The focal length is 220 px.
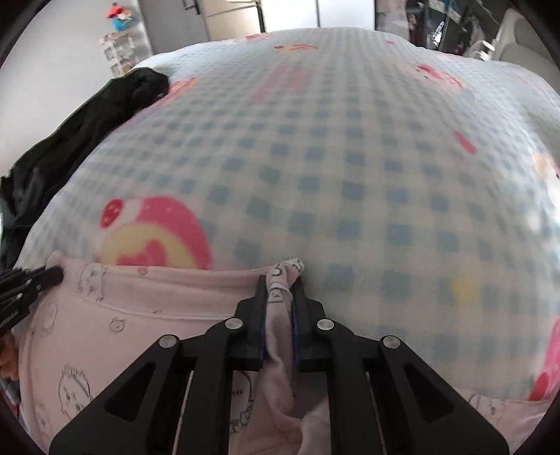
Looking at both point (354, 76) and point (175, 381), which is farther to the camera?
point (354, 76)

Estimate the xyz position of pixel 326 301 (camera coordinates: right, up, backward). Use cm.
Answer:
(1.9, -2.9, -8.1)

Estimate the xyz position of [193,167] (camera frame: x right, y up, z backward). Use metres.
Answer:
(-0.062, 0.045, -0.145)

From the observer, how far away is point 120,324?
86mm

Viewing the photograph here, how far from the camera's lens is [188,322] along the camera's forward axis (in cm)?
8.6

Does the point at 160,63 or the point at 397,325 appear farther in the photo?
the point at 160,63

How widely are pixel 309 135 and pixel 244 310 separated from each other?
0.417 ft

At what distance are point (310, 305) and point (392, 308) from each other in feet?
0.11

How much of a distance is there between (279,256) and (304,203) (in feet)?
0.11

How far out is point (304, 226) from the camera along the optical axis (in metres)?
0.10

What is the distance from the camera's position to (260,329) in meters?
0.07

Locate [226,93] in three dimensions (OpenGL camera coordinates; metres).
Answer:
(-0.065, 0.171, -0.230)

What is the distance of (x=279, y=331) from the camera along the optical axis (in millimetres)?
71

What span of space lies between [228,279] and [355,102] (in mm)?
192

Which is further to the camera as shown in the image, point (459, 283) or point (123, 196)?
point (123, 196)

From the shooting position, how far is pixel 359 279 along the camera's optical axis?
83mm

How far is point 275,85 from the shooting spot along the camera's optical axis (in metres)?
0.22

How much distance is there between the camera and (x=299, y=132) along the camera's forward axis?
0.493 feet

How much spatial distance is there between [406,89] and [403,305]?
0.859ft

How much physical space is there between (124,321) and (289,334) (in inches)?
3.59

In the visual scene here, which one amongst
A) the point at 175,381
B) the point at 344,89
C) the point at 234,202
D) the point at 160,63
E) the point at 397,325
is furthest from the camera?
the point at 160,63

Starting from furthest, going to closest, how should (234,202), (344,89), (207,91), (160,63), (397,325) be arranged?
(160,63) > (207,91) > (344,89) > (234,202) > (397,325)

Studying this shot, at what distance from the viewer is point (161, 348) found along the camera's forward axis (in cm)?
5.3
